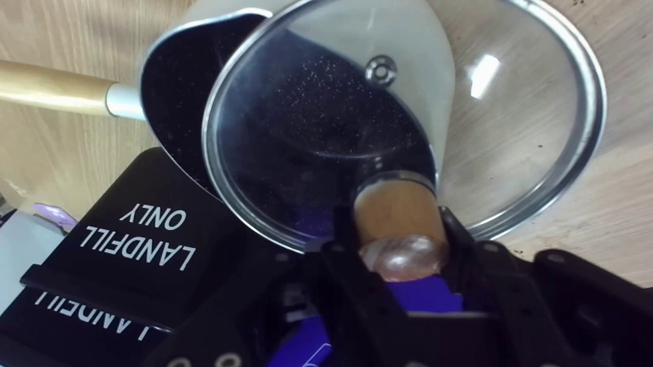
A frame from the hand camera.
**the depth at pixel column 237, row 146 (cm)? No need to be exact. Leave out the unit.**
18

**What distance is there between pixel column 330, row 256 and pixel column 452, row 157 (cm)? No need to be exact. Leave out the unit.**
18

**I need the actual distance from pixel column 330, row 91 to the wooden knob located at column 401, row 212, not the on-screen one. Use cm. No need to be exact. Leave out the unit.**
6

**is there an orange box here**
No.

